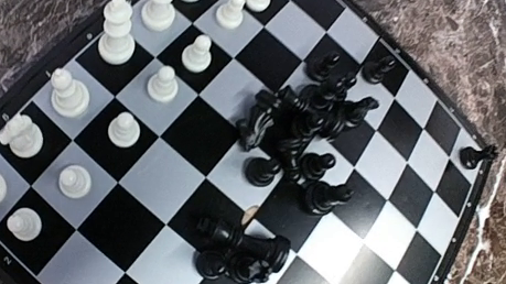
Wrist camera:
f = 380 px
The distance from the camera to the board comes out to one hundred seventy-two millimetres.
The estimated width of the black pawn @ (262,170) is seventeen millimetres.
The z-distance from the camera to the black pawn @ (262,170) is one hundred ninety-three millimetres.
